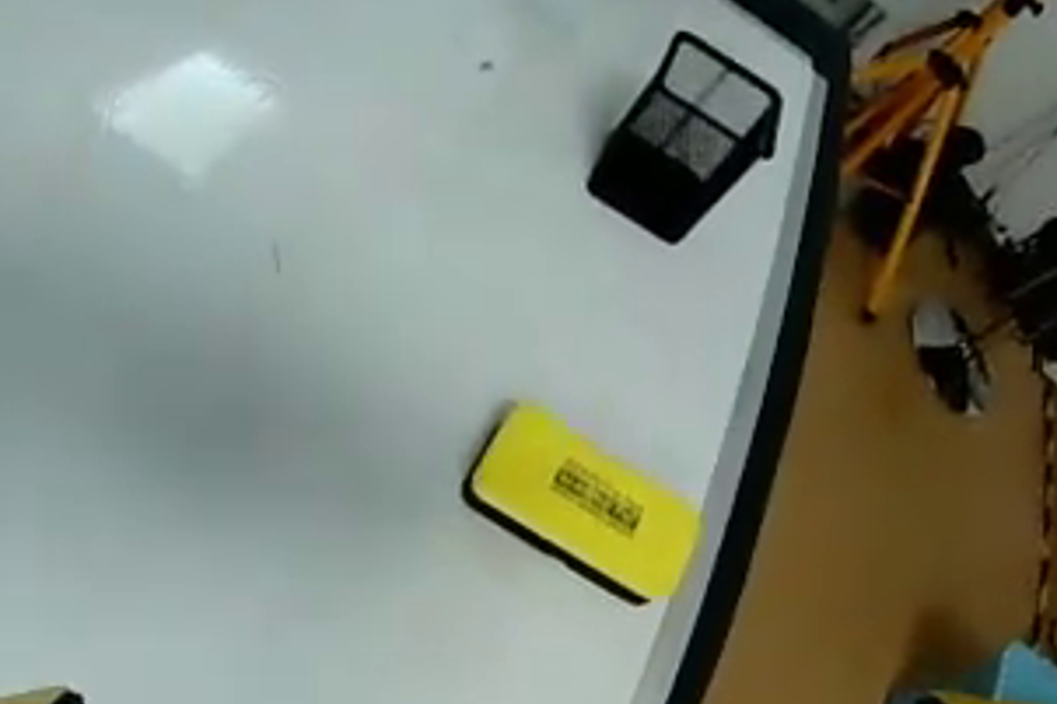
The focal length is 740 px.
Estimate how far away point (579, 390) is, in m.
0.387
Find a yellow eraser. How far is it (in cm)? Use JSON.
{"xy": [540, 478], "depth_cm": 32.9}
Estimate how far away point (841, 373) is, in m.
1.639
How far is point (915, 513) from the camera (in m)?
1.545
